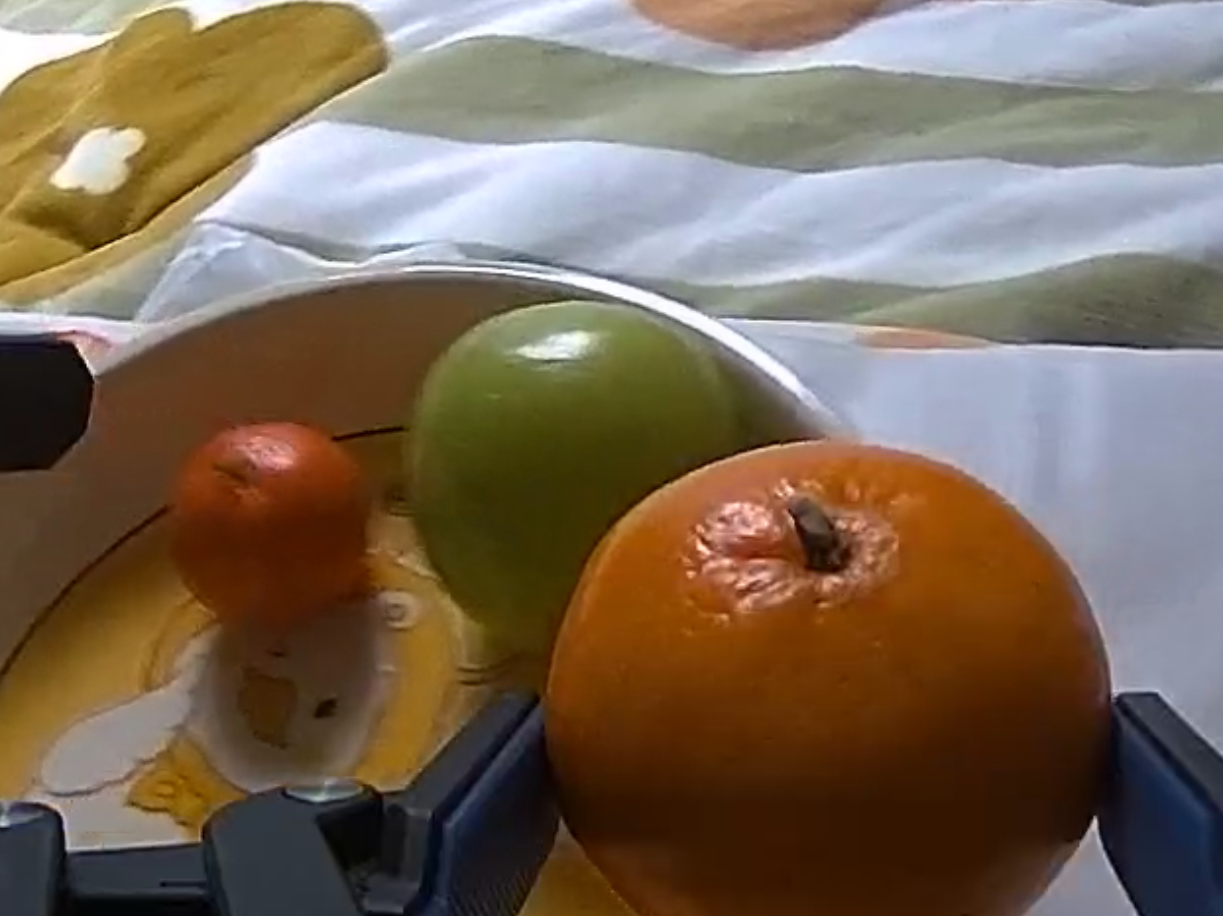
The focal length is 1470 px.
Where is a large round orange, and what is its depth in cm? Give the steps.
Position in the image: (822, 687)
Edges: (547, 713), (1106, 713)
Span in pixels = 1106 - 547 = 559 px
Physical span: about 4.8 cm
Distance from the camera = focal length * physical span / span in pixels = 1470 * 4.8 / 559 = 12.6 cm
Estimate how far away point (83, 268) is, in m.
0.607
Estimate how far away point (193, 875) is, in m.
0.088
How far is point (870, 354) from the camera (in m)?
0.290
